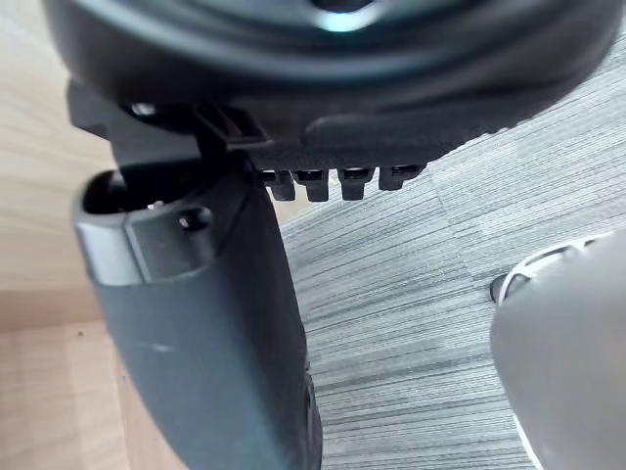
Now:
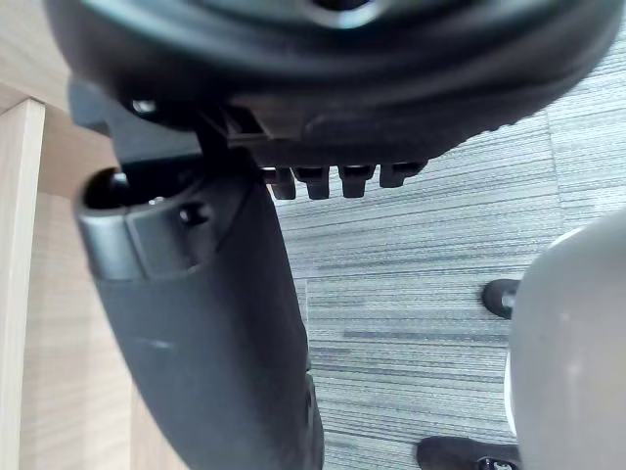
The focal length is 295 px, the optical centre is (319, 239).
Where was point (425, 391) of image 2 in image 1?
[390, 429]
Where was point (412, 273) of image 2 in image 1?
[353, 321]
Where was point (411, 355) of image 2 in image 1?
[370, 398]
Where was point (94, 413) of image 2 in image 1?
out of view
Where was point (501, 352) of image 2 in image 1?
[442, 379]
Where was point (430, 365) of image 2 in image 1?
[388, 404]
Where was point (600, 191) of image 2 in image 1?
[483, 217]
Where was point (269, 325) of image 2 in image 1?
on the gripper
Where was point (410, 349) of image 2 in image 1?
[367, 392]
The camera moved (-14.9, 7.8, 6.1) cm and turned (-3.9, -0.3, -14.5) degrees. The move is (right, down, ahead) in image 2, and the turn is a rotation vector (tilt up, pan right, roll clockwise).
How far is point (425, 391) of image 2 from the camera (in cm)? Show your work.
Same point in image 1: (390, 429)
Lens distortion: small
Without the rotation = (390, 429) rotated by (3.9, 0.3, 14.5) degrees = (343, 413)
Parallax in x = 343 − 425 = -82 px
Pixels from centre = 343 − 319 = 24 px
Depth = (focal length × move right − pixels from centre × move ahead) ÷ parallax = (295 × (-14.9) − 24 × 6.1) ÷ (-82) = (-4395.5 − 146.4) ÷ (-82) = -4541.9 ÷ (-82) = 55.4 cm
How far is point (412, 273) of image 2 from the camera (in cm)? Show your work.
Same point in image 1: (353, 321)
Lens distortion: small
Without the rotation = (353, 321) rotated by (3.9, 0.3, 14.5) degrees = (335, 306)
Parallax in x = 335 − 412 = -77 px
Pixels from centre = 335 − 319 = 16 px
Depth = (focal length × move right − pixels from centre × move ahead) ÷ parallax = (295 × (-14.9) − 16 × 6.1) ÷ (-77) = (-4395.5 − 97.6) ÷ (-77) = -4493.1 ÷ (-77) = 58.4 cm
